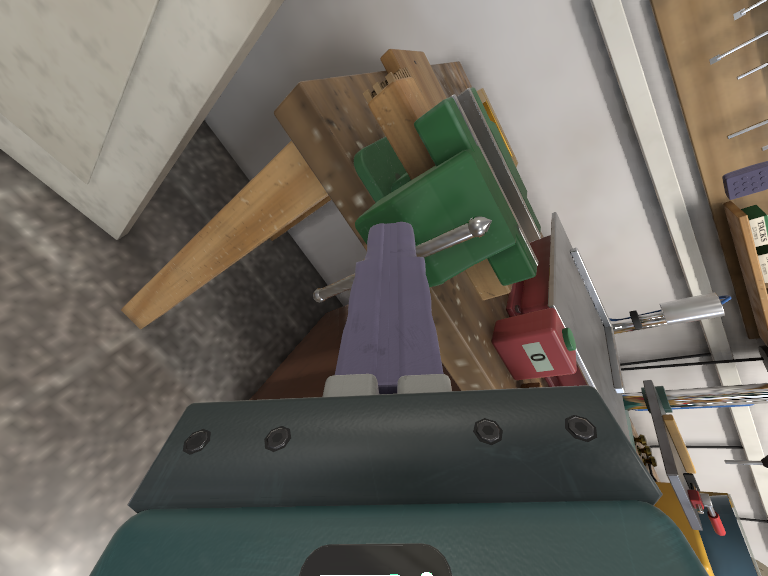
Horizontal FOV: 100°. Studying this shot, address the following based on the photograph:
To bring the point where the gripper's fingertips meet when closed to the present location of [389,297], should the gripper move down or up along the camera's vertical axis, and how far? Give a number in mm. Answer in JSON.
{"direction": "down", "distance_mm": 29}

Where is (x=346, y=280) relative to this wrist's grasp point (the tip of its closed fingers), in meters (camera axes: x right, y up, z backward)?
(-0.034, -0.020, -0.090)

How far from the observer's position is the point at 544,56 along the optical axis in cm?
72.4

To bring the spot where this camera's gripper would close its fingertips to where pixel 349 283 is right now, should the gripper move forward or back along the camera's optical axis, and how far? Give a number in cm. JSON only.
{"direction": "forward", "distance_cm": 8.8}

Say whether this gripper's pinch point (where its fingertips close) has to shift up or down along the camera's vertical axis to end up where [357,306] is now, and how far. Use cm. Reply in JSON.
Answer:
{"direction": "down", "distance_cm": 3.2}

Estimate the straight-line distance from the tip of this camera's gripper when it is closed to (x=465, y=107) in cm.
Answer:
16.7

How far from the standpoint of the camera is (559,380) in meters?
0.588

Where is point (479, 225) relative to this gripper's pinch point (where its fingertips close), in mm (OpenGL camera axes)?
(51, 10, -20)

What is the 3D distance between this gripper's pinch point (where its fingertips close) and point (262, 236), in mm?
362

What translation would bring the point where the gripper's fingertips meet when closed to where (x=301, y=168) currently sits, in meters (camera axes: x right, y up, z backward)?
(-0.102, 0.116, -0.217)

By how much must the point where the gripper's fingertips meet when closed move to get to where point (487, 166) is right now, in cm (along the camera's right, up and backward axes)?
(7.0, 6.1, -6.5)

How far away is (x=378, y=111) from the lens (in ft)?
0.830

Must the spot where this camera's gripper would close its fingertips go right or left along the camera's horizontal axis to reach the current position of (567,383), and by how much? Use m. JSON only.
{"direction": "right", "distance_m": 0.326}

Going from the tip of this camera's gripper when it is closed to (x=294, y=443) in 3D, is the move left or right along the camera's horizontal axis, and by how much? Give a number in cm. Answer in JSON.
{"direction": "left", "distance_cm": 2.0}

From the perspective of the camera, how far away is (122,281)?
0.872m

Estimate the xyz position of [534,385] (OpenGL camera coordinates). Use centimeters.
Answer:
(21.8, -14.1, -47.0)

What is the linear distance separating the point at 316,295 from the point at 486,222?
0.507 ft

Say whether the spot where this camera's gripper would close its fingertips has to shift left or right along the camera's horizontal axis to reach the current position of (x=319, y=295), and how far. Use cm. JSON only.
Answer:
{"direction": "left", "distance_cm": 5.9}
